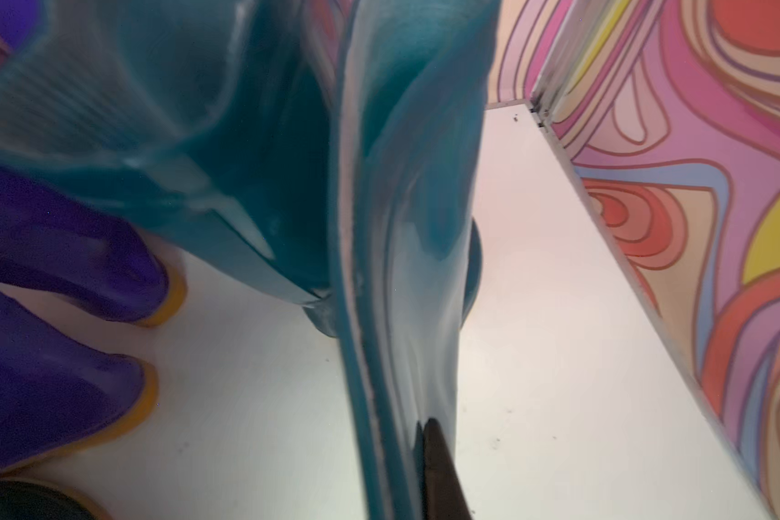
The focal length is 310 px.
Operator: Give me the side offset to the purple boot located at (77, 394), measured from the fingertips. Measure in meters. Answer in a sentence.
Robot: The side offset from the fingertips to the purple boot located at (77, 394) works out to 0.239 meters to the left.
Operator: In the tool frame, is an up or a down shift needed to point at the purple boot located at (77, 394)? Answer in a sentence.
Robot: For pointing at the purple boot located at (77, 394), the required vertical shift in the gripper frame is down.
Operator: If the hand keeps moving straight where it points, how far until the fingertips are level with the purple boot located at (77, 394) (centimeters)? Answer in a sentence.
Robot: Measured along the approach axis, the fingertips are short of the purple boot located at (77, 394) by 8.6 centimeters.
